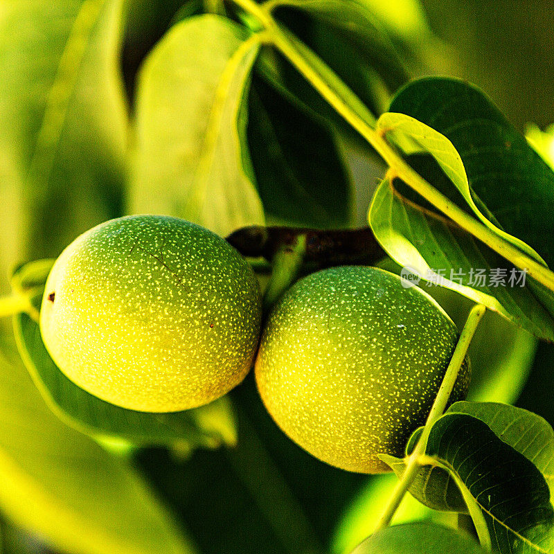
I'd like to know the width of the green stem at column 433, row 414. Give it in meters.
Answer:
0.002
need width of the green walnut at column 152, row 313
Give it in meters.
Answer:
0.043
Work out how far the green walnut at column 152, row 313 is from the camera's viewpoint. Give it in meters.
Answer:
0.187
